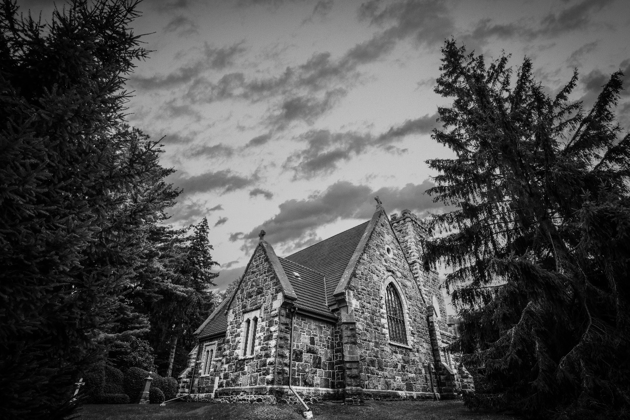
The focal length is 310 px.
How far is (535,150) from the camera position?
9.69m

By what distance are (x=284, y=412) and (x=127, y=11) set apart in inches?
423

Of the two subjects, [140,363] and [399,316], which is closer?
[399,316]

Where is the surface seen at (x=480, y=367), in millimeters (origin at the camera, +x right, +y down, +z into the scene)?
(4412, 4206, 8180)

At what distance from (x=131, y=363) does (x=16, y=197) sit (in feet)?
73.9

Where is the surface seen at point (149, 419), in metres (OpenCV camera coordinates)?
(-5.85, 7.39, 10.81)

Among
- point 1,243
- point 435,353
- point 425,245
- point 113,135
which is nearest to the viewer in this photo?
point 1,243

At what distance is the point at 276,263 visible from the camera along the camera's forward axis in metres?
13.7

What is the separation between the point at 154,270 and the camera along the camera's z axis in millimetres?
19266

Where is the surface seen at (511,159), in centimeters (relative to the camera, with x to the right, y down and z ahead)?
(648, -166, 1012)

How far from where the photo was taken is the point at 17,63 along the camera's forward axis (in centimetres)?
529

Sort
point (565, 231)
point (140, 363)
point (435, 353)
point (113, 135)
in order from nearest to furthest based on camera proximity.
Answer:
1. point (113, 135)
2. point (565, 231)
3. point (435, 353)
4. point (140, 363)

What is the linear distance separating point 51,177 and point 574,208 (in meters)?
11.9

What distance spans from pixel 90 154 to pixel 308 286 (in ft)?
35.6

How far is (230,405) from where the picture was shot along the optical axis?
10.9 meters

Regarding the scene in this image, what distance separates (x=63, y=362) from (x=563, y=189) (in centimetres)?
1176

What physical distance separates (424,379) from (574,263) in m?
9.85

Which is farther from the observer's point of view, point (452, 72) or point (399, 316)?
point (399, 316)

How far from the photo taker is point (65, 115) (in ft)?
15.3

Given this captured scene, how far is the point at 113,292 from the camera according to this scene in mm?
5539

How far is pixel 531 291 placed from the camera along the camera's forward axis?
734 cm

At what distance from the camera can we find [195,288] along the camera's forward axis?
96.2 ft
